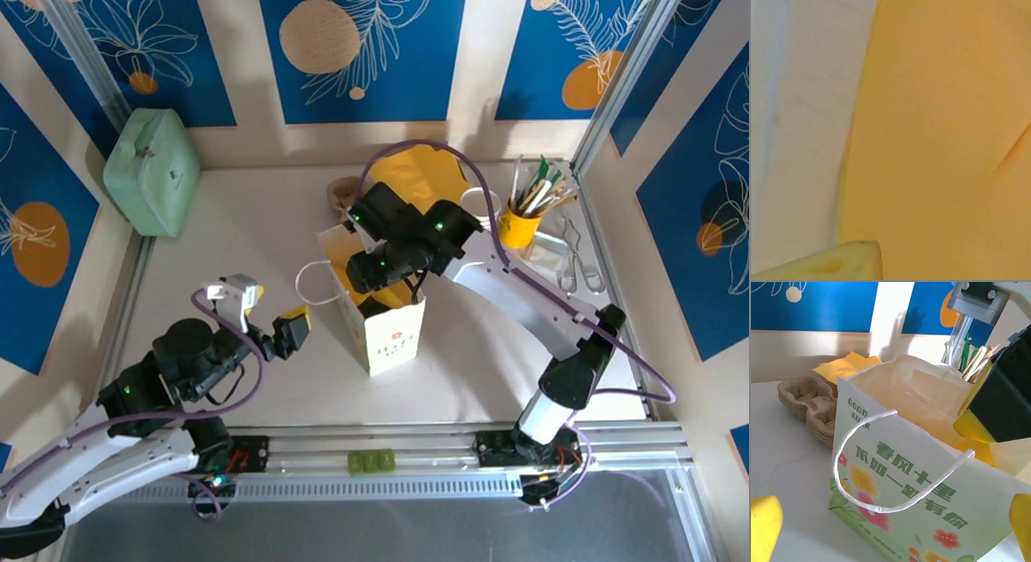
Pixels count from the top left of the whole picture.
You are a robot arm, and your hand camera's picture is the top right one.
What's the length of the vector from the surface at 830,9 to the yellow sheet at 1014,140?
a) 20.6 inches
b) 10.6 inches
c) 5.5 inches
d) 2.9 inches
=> d
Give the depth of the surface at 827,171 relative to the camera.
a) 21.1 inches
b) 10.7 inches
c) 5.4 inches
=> c
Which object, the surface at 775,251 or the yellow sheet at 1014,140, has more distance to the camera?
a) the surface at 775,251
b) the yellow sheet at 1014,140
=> b
